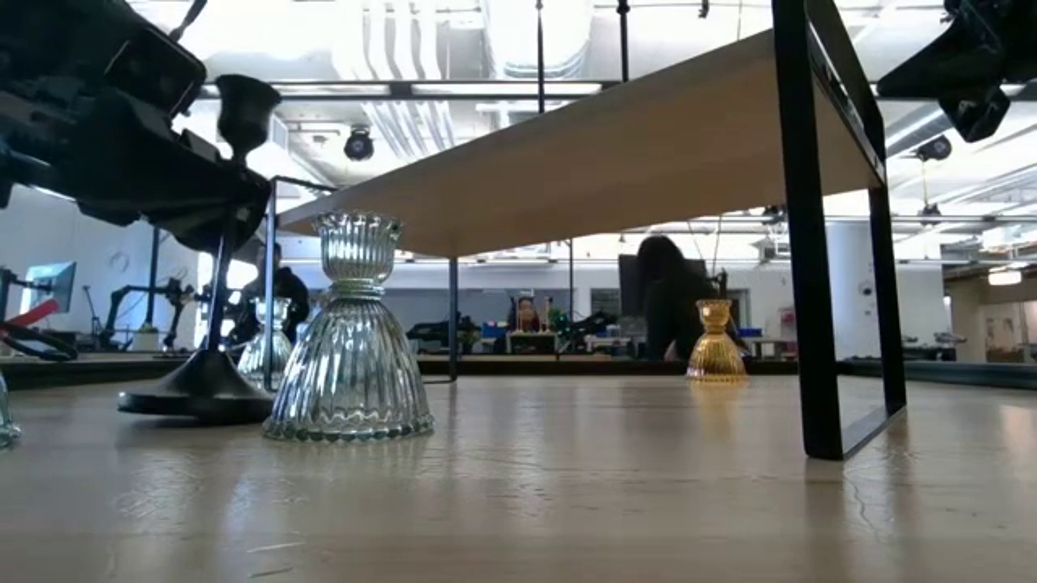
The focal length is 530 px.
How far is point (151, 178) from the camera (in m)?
0.268
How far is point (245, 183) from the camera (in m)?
0.376
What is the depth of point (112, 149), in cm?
26.3
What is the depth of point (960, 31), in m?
0.416
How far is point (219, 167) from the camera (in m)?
0.323
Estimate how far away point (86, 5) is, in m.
0.315
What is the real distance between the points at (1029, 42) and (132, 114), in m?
0.612
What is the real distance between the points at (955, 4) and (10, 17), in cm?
69.2
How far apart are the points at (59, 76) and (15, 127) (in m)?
0.117
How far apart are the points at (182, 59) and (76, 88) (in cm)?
5.6
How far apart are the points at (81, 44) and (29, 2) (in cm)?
5.0
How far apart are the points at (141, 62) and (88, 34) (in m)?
0.028
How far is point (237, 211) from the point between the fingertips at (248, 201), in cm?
0.9
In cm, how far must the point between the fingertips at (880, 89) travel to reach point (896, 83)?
1.3
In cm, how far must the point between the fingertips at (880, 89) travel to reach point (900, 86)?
1.6
